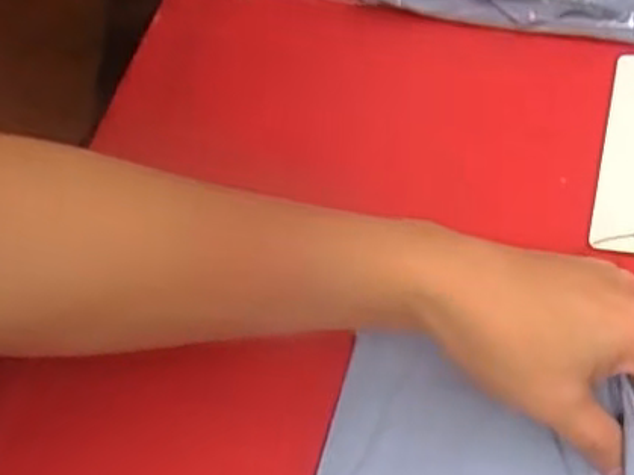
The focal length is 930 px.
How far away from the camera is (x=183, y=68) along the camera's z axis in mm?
582

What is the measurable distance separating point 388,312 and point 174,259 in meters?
0.081

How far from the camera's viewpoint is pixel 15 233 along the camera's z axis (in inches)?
14.79

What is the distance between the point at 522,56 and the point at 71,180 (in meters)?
0.260

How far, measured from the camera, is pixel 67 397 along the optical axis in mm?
560

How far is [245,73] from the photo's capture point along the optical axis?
57.4cm

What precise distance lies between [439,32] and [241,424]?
0.794 ft

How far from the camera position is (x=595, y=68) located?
0.509 metres

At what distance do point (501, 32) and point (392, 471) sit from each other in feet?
0.824

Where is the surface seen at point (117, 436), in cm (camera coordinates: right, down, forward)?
(-9.9, 10.4, 55.6)

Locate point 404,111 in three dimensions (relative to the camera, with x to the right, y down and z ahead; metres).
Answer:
(0.052, -0.075, 0.557)

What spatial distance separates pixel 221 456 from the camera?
54.8 centimetres

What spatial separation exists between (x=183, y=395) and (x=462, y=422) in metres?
0.191

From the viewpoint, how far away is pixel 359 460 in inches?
16.37

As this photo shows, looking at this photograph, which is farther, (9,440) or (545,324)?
(9,440)

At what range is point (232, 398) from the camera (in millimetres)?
547

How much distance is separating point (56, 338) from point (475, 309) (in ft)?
0.523

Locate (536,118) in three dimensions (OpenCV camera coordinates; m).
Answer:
(0.127, -0.069, 0.530)

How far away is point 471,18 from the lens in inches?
20.57
